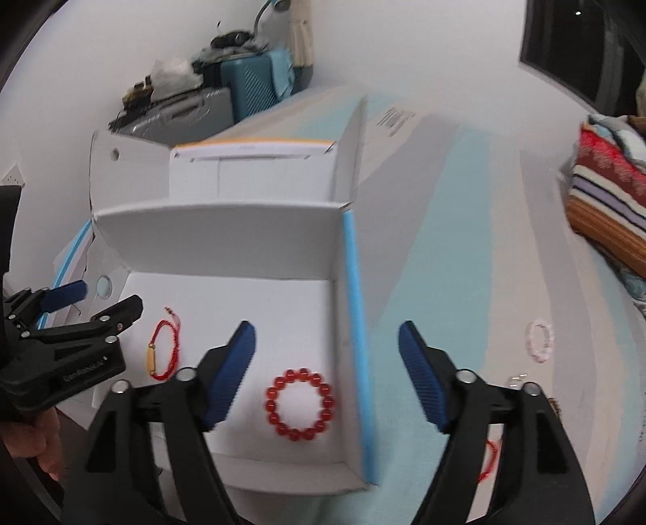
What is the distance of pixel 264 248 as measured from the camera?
0.906 ft

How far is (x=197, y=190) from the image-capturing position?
1.404ft

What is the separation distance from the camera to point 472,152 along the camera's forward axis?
0.71 metres

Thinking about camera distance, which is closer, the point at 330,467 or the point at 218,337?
the point at 330,467

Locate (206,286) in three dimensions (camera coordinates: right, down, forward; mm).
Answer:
(-165, 31, 302)

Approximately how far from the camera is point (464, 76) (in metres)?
0.73

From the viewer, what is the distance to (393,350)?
0.879 ft

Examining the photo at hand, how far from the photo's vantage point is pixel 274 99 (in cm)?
94.0

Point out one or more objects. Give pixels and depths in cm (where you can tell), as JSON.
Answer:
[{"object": "white cardboard box", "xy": [226, 225], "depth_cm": 24.8}, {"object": "red bead bracelet", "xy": [300, 404]}]

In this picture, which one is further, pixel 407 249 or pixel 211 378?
pixel 407 249

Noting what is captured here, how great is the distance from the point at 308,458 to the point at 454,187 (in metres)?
0.62

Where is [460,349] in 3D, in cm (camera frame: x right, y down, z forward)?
(16.3, 10.8, 26.8)

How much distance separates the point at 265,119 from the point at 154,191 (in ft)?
1.79

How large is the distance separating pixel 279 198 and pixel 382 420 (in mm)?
393

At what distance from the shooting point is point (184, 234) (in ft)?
0.83

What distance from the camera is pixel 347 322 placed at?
7.37 inches

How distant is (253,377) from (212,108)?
2.956ft

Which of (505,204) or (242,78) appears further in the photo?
(242,78)
